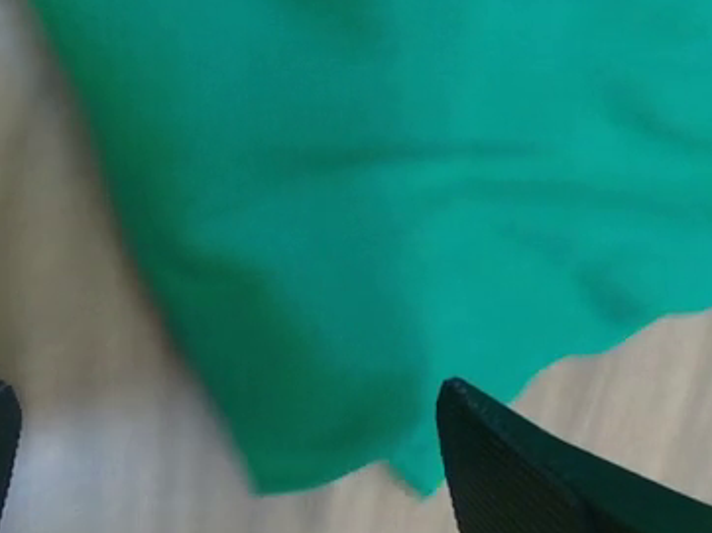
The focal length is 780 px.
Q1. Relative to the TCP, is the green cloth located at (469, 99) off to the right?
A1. Yes.

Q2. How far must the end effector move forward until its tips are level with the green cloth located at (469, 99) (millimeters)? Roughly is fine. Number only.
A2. 49

